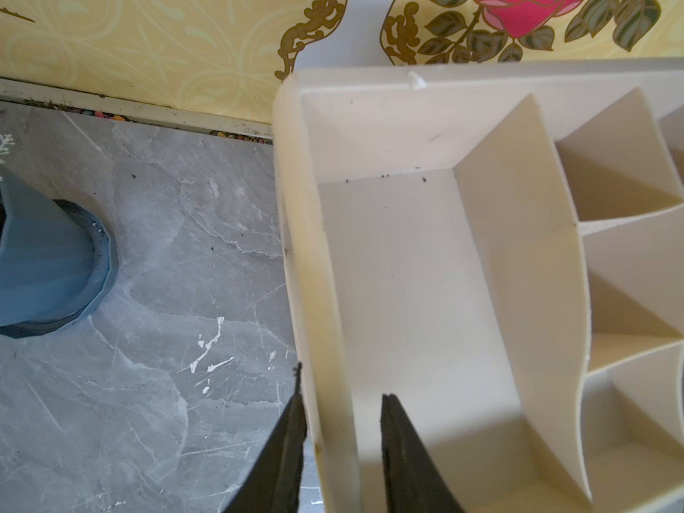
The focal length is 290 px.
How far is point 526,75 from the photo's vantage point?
0.112m

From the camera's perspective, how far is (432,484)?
0.205ft

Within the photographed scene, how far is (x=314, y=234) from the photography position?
3.46 inches

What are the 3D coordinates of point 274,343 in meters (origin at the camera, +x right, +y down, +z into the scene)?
(-0.078, 0.094, 0.333)

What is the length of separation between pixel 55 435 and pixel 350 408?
364 millimetres

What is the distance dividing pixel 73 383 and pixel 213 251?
0.180 meters

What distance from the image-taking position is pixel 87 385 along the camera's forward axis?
0.959 ft

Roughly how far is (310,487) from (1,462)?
29.0 cm

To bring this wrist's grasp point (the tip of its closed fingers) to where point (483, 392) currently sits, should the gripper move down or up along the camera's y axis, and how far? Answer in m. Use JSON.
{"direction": "down", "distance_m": 0.026}

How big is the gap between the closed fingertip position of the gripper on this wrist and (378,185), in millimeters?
117

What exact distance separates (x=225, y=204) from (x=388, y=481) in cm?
33.4

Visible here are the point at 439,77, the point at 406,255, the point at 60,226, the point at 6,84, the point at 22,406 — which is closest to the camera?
the point at 439,77

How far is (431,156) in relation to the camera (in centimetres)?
16.0

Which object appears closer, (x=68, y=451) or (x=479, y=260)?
(x=479, y=260)

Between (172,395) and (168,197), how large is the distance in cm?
20.9

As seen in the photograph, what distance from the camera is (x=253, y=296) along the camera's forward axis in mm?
339

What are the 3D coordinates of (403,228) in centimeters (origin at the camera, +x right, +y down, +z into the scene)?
(3.7, -1.6, 17.0)

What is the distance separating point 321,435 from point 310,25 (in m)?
0.311

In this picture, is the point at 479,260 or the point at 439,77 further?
the point at 479,260

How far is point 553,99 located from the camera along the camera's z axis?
0.127 meters

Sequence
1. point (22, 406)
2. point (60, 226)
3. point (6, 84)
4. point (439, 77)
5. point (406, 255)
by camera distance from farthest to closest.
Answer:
1. point (6, 84)
2. point (22, 406)
3. point (60, 226)
4. point (406, 255)
5. point (439, 77)

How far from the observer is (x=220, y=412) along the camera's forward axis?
12.23 inches

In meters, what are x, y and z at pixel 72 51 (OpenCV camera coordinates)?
(-0.293, -0.209, 0.303)

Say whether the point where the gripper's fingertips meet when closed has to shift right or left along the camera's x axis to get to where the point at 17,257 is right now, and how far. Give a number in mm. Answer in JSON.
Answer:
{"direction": "left", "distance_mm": 233}

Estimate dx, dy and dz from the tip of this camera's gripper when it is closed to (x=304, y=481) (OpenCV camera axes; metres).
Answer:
(-0.040, 0.177, 0.216)

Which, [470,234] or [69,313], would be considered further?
[69,313]

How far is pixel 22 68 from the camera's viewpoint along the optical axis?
1.074ft
